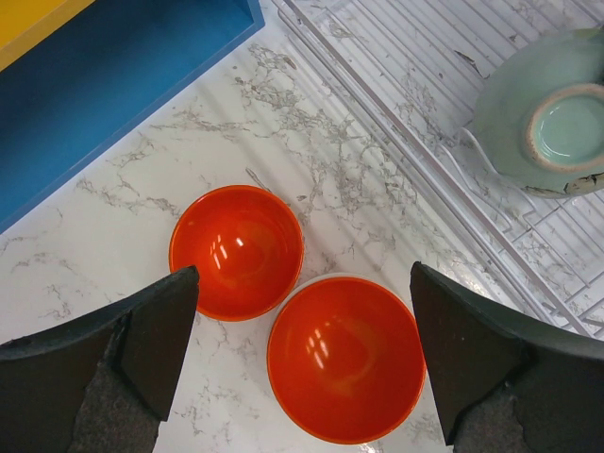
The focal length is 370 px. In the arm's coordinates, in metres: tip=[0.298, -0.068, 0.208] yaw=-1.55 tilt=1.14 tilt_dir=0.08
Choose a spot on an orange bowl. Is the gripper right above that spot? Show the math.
Orange bowl: pixel (238, 233)
Where the gripper would land: (332, 298)
Offset right in the image ≈ -0.084 m
Offset up in the image ≈ 0.061 m
Image right, in the arm's axes = (cos(yaw), sin(yaw)) = (cos(-1.55), sin(-1.55)) = (0.021, -1.000)
Image up, in the arm's axes = (-sin(yaw), cos(yaw)) = (1.000, 0.021)
Move = offset right × image right + offset up × image up = -0.084 × (0.021, -1.000) + 0.061 × (1.000, 0.021) = (0.059, 0.085) m
New position = tip + move = (0.298, -0.068) + (0.059, 0.085) = (0.357, 0.017) m
Distance to move = √(0.059² + 0.085²) = 0.103 m
Lined up (within 0.02 m)? 0.103 ≥ 0.02, so no
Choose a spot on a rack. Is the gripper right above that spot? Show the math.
Rack: pixel (408, 63)
Where the gripper would land: (332, 298)
Offset right in the image ≈ 0.083 m
Offset up in the image ≈ 0.242 m
Image right, in the arm's axes = (cos(yaw), sin(yaw)) = (cos(-1.55), sin(-1.55)) = (0.021, -1.000)
Image up, in the arm's axes = (-sin(yaw), cos(yaw)) = (1.000, 0.021)
Move = offset right × image right + offset up × image up = 0.083 × (0.021, -1.000) + 0.242 × (1.000, 0.021) = (0.244, -0.078) m
New position = tip + move = (0.298, -0.068) + (0.244, -0.078) = (0.542, -0.146) m
Distance to move = √(0.244² + (-0.078)²) = 0.256 m
Lined up (within 0.02 m)? 0.256 ≥ 0.02, so no
